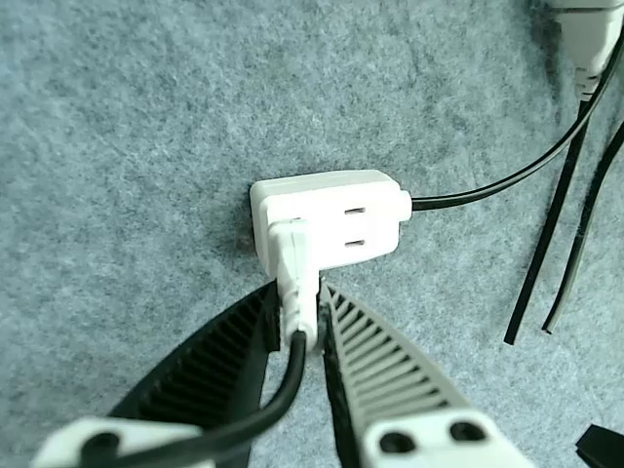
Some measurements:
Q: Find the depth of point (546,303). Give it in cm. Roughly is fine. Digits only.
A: 25
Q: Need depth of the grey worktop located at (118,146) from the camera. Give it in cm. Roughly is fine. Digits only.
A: 13
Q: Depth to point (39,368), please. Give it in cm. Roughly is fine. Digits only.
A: 14
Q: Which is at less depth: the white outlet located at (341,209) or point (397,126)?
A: white outlet located at (341,209)
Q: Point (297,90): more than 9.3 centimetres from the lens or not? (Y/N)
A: Y
